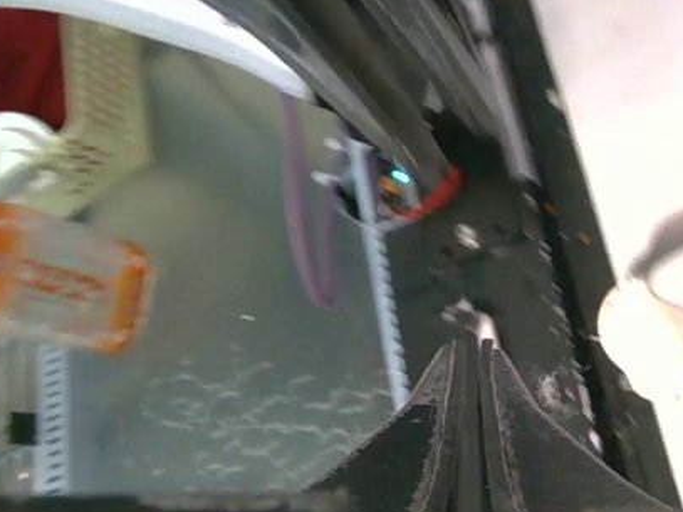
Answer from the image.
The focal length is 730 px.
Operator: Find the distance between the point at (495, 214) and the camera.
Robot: It's 47.0 centimeters away.
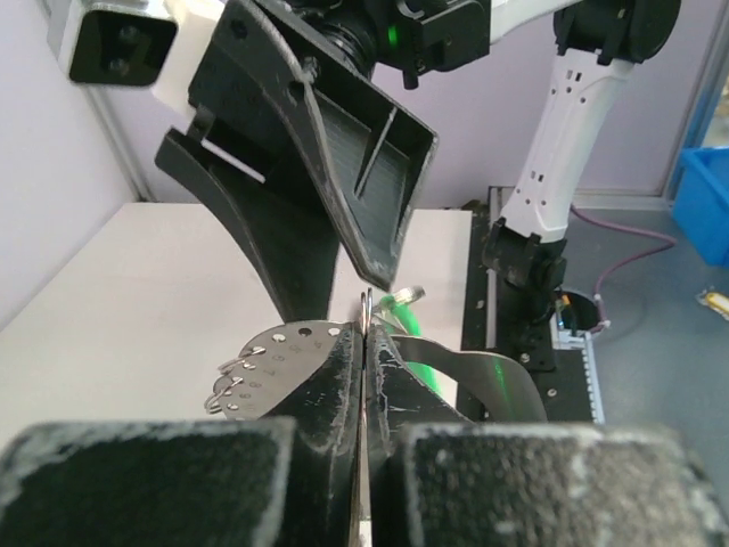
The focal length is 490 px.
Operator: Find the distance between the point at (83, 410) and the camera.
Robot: It's 63.1 centimeters away.
